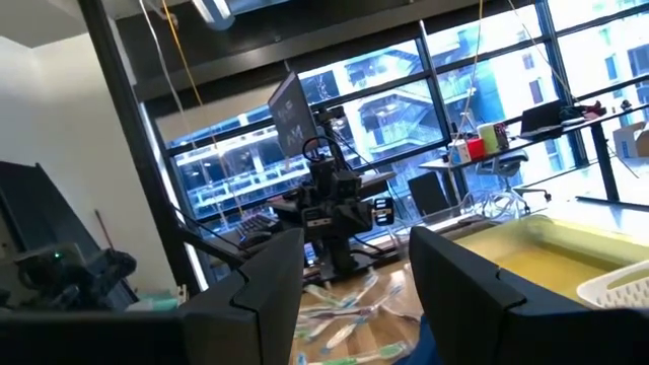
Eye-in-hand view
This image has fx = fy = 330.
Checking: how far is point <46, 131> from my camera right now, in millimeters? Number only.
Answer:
3017
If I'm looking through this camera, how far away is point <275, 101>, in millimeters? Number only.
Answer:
1563
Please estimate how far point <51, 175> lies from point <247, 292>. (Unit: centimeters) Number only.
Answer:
386.2
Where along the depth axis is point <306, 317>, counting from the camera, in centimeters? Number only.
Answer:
62.5
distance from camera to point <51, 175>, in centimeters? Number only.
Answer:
296.8
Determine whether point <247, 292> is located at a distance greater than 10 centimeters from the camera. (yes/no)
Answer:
No.
